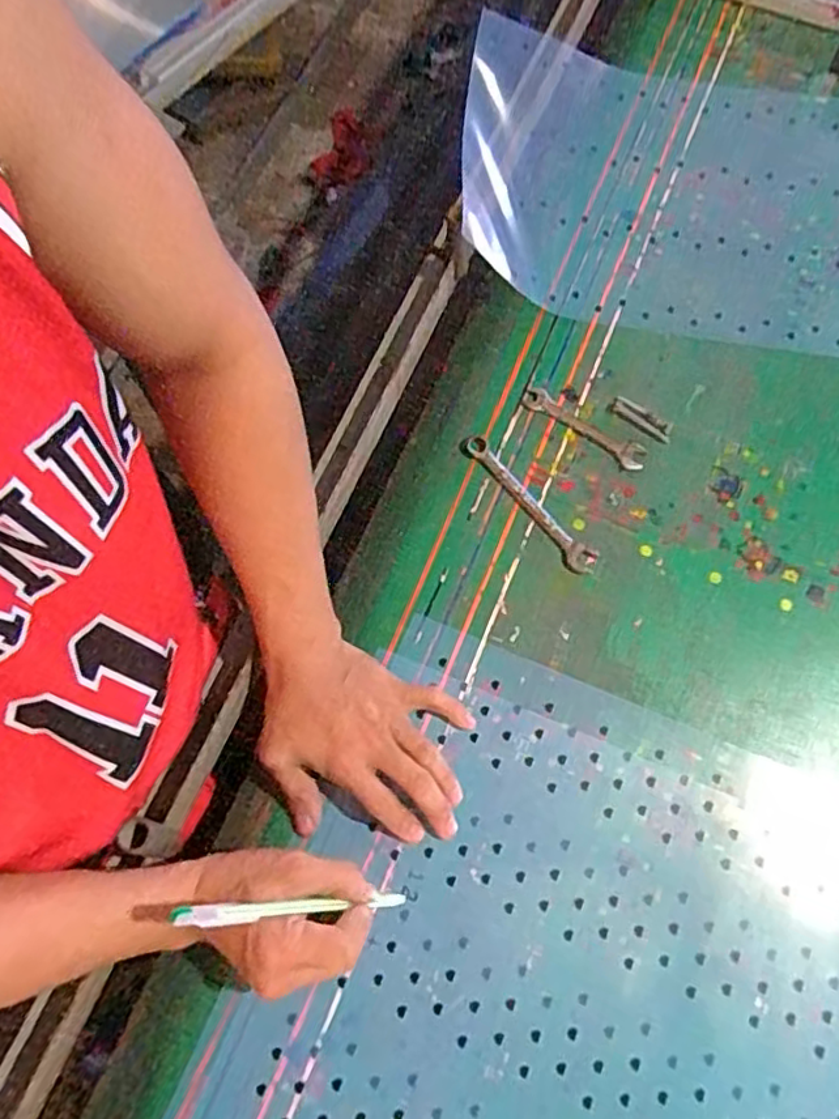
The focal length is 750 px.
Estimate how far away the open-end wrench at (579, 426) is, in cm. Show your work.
Edge pixels: (524, 394), (643, 466)
Physical size across the line of sight ≈ 11.9 cm
Size in the image = sqrt((643 - 524)^2 + (466 - 394)^2) = 139 px
Distance from the camera = focal length * physical size / size in the image = 750 * 11.9 / 139 = 64.2 cm
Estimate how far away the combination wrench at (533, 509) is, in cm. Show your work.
Edge pixels: (462, 440), (592, 570)
Physical size across the line of sight ≈ 15.0 cm
Size in the image = sqrt((592 - 462)^2 + (570 - 440)^2) = 184 px
Distance from the camera = focal length * physical size / size in the image = 750 * 15.0 / 184 = 61.1 cm
